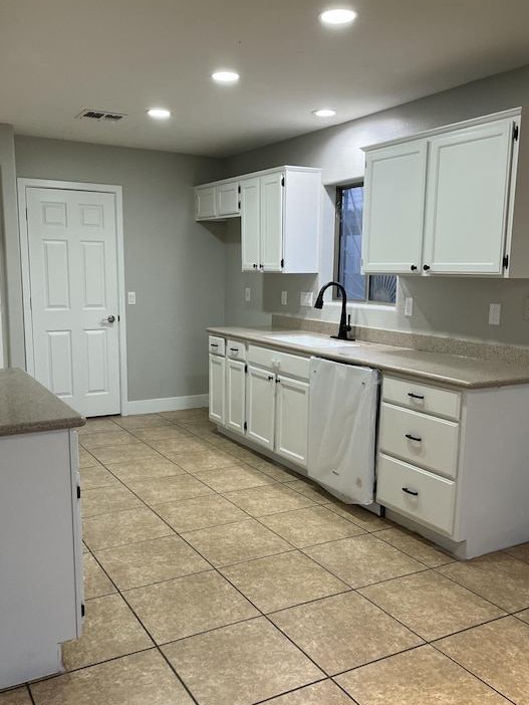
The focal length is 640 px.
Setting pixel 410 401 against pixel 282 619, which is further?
pixel 410 401

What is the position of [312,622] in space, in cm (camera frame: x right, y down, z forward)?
(19, 106, 247)

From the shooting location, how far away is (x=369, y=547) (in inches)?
125

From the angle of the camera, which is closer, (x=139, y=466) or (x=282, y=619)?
(x=282, y=619)

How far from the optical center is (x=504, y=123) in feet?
9.85

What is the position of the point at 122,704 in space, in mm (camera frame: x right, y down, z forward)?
(-448, 1113, 1975)

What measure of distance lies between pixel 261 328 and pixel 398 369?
2.19 metres

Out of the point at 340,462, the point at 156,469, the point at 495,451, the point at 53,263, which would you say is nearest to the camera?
the point at 495,451

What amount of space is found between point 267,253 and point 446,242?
1.87 m

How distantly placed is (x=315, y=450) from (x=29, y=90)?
279cm

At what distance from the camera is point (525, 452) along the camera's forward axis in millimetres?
3163

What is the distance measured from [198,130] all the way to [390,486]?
10.2 feet

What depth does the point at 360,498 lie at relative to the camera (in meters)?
3.55

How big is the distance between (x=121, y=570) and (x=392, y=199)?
2475 millimetres

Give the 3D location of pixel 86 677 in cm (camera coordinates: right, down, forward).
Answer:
(-60, 110, 211)

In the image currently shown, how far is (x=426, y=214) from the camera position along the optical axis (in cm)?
347

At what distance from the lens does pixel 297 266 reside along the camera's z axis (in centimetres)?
484

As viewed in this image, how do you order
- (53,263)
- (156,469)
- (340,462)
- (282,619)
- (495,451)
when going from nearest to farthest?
(282,619) < (495,451) < (340,462) < (156,469) < (53,263)

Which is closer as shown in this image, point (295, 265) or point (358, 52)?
point (358, 52)

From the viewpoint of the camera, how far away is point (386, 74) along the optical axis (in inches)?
137

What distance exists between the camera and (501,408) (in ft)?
9.92

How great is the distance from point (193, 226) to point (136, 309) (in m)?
0.98

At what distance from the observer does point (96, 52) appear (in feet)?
10.4
